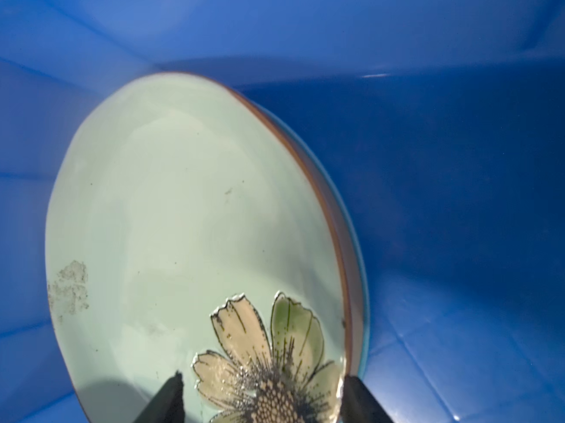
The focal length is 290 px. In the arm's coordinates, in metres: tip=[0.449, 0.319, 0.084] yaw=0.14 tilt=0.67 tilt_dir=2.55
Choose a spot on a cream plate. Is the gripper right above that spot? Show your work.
Cream plate: pixel (196, 225)
Going straight down, the gripper lands at: (297, 354)
Error right in the picture ≈ -0.055 m
Error up in the picture ≈ 0.050 m
Picture right, in the arm's axes = (cos(yaw), sin(yaw)) = (cos(0.14), sin(0.14)) = (0.990, 0.140)
Picture up, in the arm's axes = (-sin(yaw), cos(yaw)) = (-0.140, 0.990)
Move = error right × picture right + error up × picture up = -0.055 × (0.990, 0.140) + 0.050 × (-0.140, 0.990) = (-0.061, 0.042) m
New position = tip + move = (0.449, 0.319) + (-0.061, 0.042) = (0.388, 0.361) m
Length of the move = √((-0.061)² + 0.042²) = 0.074 m
Lined up (within 0.02 m)? 0.074 ≥ 0.02, so no
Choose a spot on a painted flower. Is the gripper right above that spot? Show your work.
Painted flower: pixel (273, 389)
Going straight down, the gripper lands at: (297, 354)
Error right in the picture ≈ -0.013 m
Error up in the picture ≈ -0.019 m
Picture right, in the arm's axes = (cos(yaw), sin(yaw)) = (cos(0.14), sin(0.14)) = (0.990, 0.140)
Picture up, in the arm's axes = (-sin(yaw), cos(yaw)) = (-0.140, 0.990)
Move = error right × picture right + error up × picture up = -0.013 × (0.990, 0.140) + (-0.019) × (-0.140, 0.990) = (-0.010, -0.021) m
New position = tip + move = (0.449, 0.319) + (-0.010, -0.021) = (0.439, 0.298) m
Length of the move = √((-0.010)² + (-0.021)²) = 0.023 m
Lined up (within 0.02 m)? 0.023 ≥ 0.02, so no
